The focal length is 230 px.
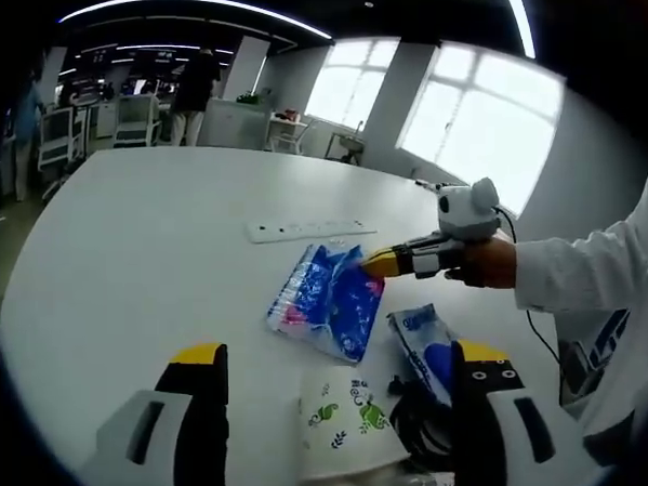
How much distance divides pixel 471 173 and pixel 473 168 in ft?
0.221

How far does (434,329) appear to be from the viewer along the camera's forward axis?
9.66 inches

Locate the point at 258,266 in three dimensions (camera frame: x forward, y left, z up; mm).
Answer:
(289, 86, -31)

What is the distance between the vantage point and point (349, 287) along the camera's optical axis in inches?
10.10

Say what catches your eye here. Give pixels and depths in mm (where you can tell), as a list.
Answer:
- blue-and-clear pouch (426, 341)
- paper cup (348, 419): 107 mm
- white table (127, 270)
- black cable (424, 427)

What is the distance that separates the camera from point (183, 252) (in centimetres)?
26.0

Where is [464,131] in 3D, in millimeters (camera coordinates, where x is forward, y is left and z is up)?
(1964, -1538, 1255)

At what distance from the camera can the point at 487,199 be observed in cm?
21.4

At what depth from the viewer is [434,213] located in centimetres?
88.1

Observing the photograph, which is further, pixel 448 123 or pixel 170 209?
pixel 448 123

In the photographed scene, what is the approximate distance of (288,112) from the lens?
126.23 inches

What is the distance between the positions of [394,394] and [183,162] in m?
0.683

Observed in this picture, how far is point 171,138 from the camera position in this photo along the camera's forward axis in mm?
1838

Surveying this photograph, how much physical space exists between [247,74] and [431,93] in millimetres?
4323

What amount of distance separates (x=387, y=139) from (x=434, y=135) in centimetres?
65.4

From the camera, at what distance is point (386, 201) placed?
75.4cm

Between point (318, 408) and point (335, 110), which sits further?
point (335, 110)

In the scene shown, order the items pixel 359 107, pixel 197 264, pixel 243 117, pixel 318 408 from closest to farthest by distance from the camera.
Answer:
pixel 318 408 → pixel 197 264 → pixel 243 117 → pixel 359 107
